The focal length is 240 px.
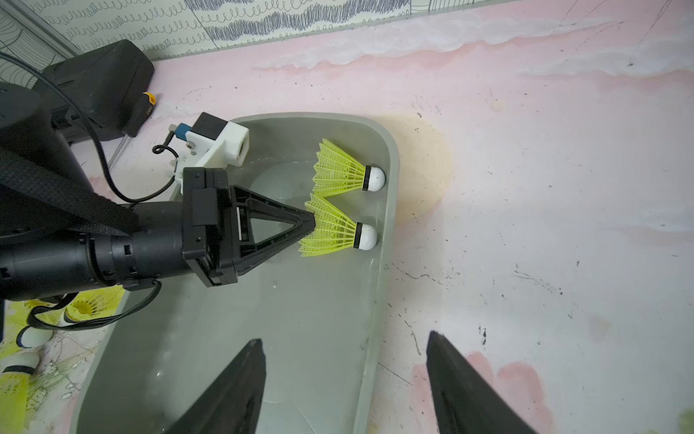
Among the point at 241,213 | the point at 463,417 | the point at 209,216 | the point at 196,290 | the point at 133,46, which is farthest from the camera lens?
the point at 133,46

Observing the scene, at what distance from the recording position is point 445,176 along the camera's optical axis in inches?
10.96

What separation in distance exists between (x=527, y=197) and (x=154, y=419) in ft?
1.433

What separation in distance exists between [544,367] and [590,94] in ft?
0.916

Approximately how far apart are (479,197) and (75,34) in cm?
90.1

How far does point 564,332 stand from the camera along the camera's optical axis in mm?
202

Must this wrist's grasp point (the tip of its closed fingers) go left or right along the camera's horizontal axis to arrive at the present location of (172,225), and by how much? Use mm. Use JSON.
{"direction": "left", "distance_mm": 125}

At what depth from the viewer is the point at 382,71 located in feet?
1.199

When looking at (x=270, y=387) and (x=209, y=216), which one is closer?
(x=209, y=216)

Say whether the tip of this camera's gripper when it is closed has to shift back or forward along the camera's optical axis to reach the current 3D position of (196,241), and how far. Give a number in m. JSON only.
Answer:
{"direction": "forward", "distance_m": 0.068}

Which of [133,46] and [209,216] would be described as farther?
[133,46]

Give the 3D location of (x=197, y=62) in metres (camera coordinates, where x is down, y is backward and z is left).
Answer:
(-0.291, -0.503, 0.303)

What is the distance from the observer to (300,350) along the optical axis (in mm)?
242

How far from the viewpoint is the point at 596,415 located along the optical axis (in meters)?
0.180

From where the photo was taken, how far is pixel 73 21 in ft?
1.736

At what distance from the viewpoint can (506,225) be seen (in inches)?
9.60

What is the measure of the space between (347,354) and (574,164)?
29.1 cm

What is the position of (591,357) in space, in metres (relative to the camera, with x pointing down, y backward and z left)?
(0.108, -0.192, -0.197)

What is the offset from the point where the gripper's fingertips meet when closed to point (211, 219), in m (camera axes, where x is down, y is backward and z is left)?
(-0.046, -0.076, 0.094)

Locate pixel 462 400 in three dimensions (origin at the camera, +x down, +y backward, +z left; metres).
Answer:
(0.050, -0.069, -0.034)

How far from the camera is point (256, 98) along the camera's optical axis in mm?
412

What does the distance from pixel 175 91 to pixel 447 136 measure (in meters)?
0.517

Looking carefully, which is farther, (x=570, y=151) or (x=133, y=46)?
(x=133, y=46)

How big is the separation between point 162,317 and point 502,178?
15.90 inches

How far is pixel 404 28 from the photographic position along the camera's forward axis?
389 millimetres

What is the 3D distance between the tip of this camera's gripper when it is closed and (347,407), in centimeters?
16.3

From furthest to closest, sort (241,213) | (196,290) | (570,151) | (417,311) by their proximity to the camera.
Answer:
1. (196,290)
2. (570,151)
3. (417,311)
4. (241,213)
